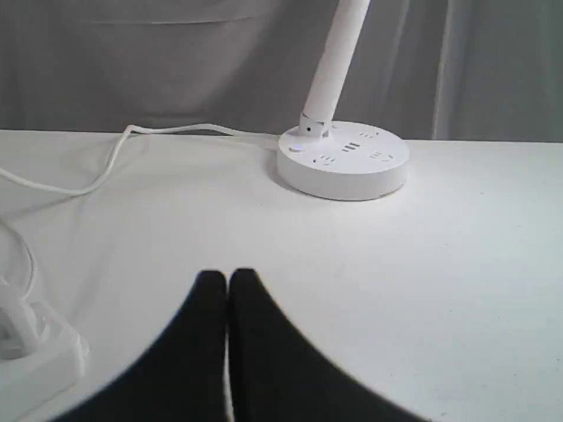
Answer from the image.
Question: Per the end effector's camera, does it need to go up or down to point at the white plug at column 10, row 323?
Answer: down

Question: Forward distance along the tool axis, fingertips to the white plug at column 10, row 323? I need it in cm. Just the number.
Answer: 17.6

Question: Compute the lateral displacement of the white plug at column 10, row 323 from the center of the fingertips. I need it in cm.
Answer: 13.0 to the left

